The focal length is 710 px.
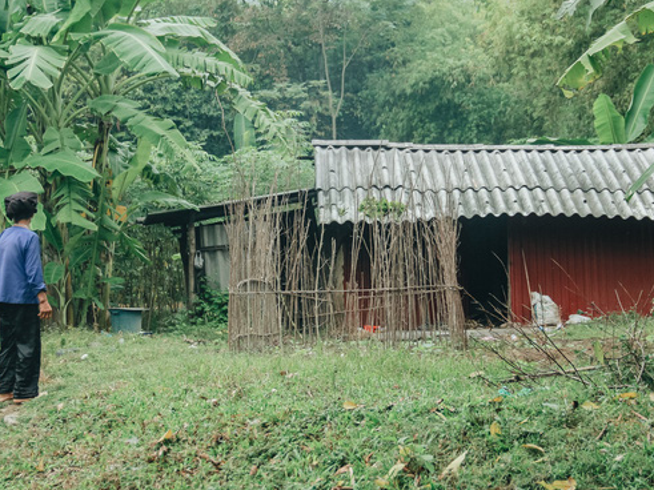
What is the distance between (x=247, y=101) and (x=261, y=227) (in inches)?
119

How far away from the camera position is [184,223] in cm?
1172

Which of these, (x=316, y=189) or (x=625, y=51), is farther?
(x=625, y=51)

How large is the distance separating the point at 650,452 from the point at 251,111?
7.10m

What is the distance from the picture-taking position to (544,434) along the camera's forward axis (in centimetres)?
367

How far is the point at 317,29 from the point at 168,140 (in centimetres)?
1701

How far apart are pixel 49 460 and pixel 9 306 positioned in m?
1.54

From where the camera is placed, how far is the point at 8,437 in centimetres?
480

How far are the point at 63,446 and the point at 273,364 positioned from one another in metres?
1.81

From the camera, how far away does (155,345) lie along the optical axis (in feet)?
26.2

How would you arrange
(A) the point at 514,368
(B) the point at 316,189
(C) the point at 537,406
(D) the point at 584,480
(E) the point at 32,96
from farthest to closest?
(B) the point at 316,189
(E) the point at 32,96
(A) the point at 514,368
(C) the point at 537,406
(D) the point at 584,480

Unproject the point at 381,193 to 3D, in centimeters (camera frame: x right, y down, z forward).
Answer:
(68, -63, 876)

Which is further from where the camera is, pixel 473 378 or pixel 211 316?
pixel 211 316

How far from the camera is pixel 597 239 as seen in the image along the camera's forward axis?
10.5 metres

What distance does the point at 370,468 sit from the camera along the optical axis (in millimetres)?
3591

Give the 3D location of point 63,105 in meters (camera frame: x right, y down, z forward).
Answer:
(-3.07, -1.63, 8.43)

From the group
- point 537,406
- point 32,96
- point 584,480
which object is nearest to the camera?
point 584,480

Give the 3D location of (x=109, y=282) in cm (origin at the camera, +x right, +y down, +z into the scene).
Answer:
(-266, 46, 886)

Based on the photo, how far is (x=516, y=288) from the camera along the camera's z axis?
1047 cm

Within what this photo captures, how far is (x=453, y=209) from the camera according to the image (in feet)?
22.9

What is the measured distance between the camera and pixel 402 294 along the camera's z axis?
689cm

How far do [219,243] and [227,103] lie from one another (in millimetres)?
11369

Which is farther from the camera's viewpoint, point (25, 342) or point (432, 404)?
point (25, 342)
